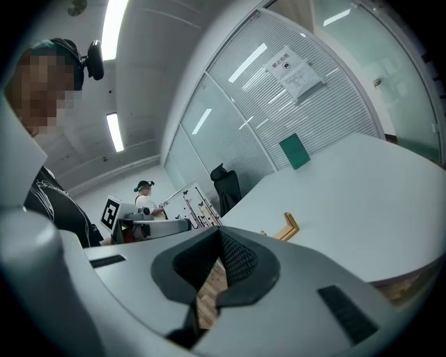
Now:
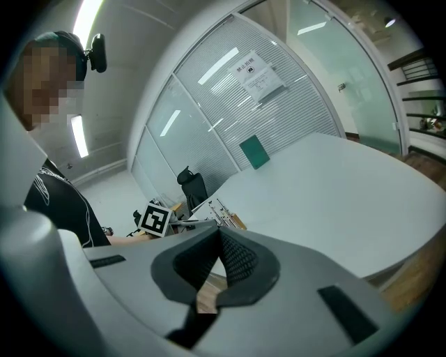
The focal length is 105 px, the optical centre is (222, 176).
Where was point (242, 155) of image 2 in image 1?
[280, 154]
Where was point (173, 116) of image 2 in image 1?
[205, 114]
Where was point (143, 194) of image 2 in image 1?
[175, 188]
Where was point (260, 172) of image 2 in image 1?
[301, 173]
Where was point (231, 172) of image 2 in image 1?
[266, 171]
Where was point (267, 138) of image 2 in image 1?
[306, 137]
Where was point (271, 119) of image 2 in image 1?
[310, 117]
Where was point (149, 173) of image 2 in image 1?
[182, 169]
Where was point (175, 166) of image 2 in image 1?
[208, 163]
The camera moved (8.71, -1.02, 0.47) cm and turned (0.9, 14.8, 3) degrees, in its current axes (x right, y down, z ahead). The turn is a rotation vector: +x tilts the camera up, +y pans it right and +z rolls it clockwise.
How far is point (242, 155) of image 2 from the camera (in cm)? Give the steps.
Same point in image 1: (280, 154)
Lens distortion: too large to triangulate
Depth by eye ≈ 113.8 cm
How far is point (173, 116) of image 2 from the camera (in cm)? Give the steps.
Same point in image 1: (205, 114)
Lens distortion: too large to triangulate
Depth by eye ≈ 134.3 cm
